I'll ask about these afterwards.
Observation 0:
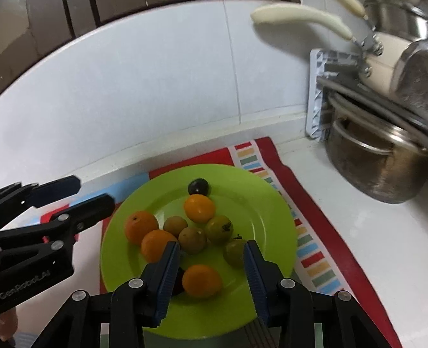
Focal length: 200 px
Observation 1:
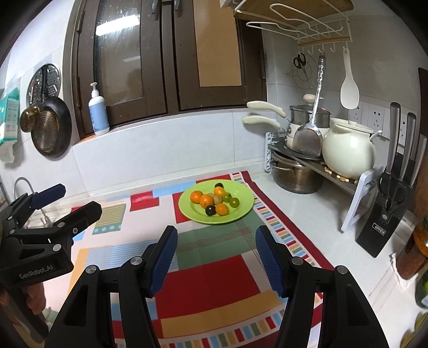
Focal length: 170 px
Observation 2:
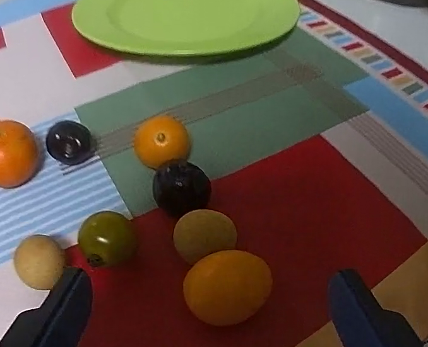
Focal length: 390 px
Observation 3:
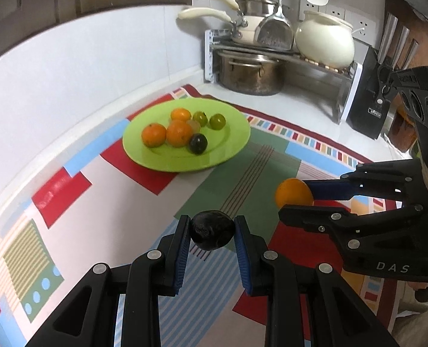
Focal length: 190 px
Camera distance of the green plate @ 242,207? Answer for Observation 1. I'd say 44.5 centimeters.
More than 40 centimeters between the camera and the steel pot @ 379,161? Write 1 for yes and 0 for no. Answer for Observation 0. 0
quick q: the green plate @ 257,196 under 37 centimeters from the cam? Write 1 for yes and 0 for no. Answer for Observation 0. 1
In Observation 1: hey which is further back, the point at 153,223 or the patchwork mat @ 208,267 It's the point at 153,223.
